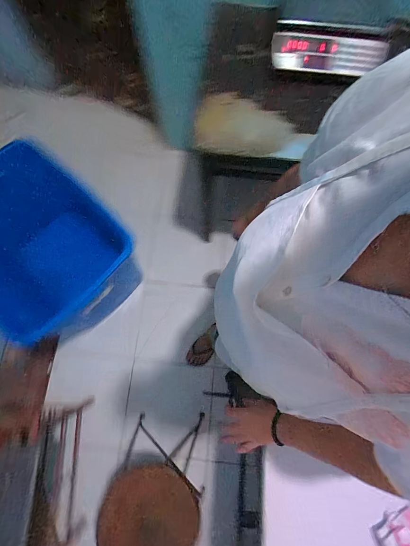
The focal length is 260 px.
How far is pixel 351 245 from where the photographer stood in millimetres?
220

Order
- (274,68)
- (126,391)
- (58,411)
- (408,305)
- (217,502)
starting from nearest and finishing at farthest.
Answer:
(408,305) < (274,68) < (217,502) < (58,411) < (126,391)

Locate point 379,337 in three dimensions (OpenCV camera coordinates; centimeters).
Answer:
(13.7, 5.0, 20.8)

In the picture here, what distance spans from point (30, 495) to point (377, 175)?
61.35 inches

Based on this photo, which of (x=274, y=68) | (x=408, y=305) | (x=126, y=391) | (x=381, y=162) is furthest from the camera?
(x=126, y=391)

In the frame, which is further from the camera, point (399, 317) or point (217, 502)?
point (217, 502)

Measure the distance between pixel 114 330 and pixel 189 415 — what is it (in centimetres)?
57.1

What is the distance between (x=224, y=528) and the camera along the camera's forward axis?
3.321 ft

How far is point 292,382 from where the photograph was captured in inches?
10.77

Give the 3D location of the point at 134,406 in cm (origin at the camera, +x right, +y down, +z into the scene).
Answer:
(-33.9, 64.5, 127.8)

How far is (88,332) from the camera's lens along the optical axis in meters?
1.34

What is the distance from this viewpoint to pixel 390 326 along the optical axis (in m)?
0.20

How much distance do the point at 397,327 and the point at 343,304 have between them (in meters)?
0.04

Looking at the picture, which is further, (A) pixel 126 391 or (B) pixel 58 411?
(A) pixel 126 391

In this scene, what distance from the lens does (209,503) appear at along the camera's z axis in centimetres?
108.7

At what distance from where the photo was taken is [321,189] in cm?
25.8

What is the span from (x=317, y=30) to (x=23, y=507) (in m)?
1.93

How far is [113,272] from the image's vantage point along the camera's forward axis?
1.37m

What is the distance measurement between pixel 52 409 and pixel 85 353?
0.891 ft

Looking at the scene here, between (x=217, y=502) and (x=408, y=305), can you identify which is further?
(x=217, y=502)

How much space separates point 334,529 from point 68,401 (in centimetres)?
119.6

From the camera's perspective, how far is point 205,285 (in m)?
1.48

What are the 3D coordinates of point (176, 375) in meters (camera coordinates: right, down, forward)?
(-0.149, 0.546, 1.405)
